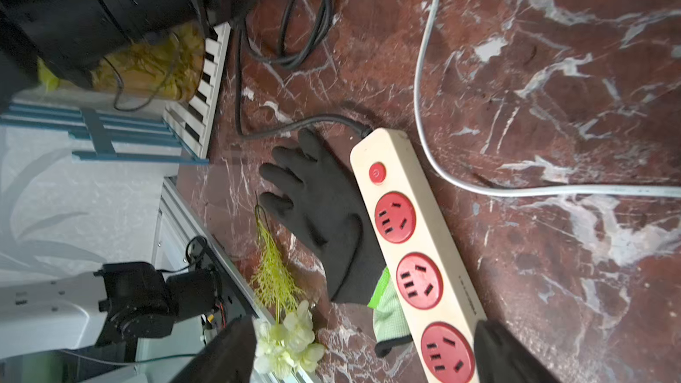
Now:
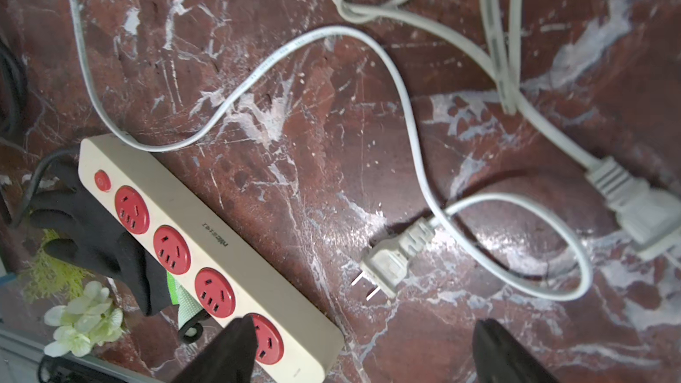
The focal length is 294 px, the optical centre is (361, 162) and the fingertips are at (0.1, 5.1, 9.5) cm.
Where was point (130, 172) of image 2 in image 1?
[412, 184]
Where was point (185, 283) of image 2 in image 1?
[412, 317]
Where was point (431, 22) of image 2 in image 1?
out of view
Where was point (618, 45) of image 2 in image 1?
out of view
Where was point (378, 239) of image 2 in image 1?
out of view
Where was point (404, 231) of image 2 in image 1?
out of view
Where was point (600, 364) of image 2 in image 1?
out of view
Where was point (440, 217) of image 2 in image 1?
out of view
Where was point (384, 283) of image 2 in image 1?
out of view
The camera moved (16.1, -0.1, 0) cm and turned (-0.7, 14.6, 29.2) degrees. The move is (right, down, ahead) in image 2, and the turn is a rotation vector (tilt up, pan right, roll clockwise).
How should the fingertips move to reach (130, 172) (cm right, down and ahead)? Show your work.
Same point in image 1: (412, 184)
Lens distortion: small
With the camera's turn undone = (412, 184) rotated by (0.7, -14.6, -29.2) degrees = (343, 172)
Parallax in x = 343 - 130 = 213 px
Pixels from centre = 343 - 361 = -18 px
Depth = (focal length * move right - pixels from centre * move ahead) / parallax = (294 * 16.1 - (-18) * 0) / 213 = (4733.4 - 0) / 213 = 4733.4 / 213 = 22.2 cm
Right of the camera = (x - centre x) * depth / focal length = (130 - 361) * 22.2 / 294 = -17.4 cm
Down from the camera = (y - centre y) * depth / focal length = (172 - 162) * 22.2 / 294 = 0.8 cm
Offset = (right, down, depth) - fingertips = (-17.4, 0.8, 22.2) - (0.1, 5.1, 9.5) = (-17.5, -4.3, 12.7) cm
If I closed now, would that point be between the fingertips? no
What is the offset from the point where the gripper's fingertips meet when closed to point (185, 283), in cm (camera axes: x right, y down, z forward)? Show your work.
Same point in image 1: (412, 317)
Lens distortion: small
With the camera's turn undone = (412, 317) rotated by (0.7, -14.6, -29.2) degrees = (405, 282)
Parallax in x = 405 - 185 = 220 px
Pixels from centre = 405 - 361 = 44 px
Depth = (focal length * move right - pixels from centre * move ahead) / parallax = (294 * 16.1 - 44 * 0) / 220 = (4733.4 - 0) / 220 = 4733.4 / 220 = 21.5 cm
Right of the camera ~ -12.8 cm
Down from the camera ~ 8.3 cm
Offset = (right, down, depth) - fingertips = (-12.8, 8.3, 21.5) - (0.1, 5.1, 9.5) = (-12.9, 3.2, 12.0) cm
If I closed now, would that point be between the fingertips? no
